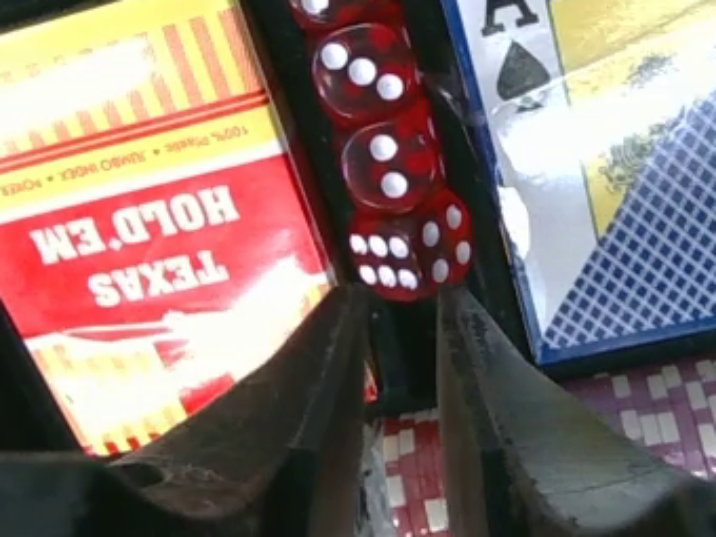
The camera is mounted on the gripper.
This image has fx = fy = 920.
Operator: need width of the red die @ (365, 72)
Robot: 0.7 in
